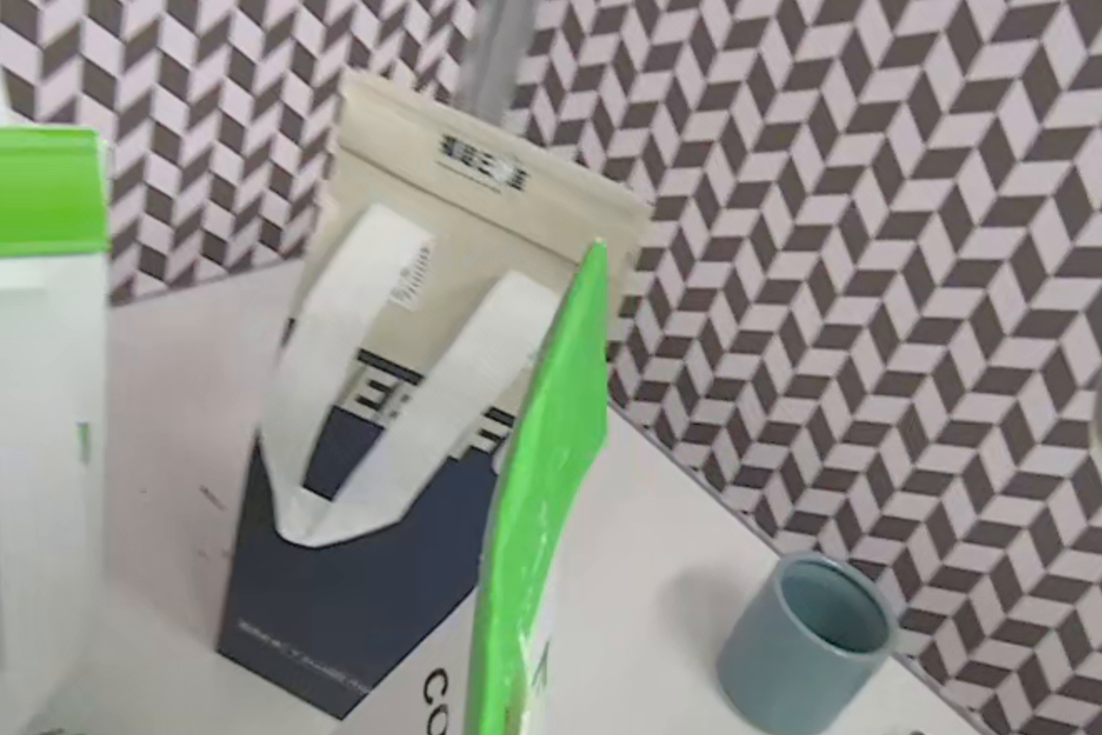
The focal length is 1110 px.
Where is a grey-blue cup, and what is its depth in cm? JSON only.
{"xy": [807, 645], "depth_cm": 57.6}
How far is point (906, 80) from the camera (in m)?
0.651
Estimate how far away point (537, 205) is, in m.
0.396
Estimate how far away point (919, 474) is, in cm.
71.9
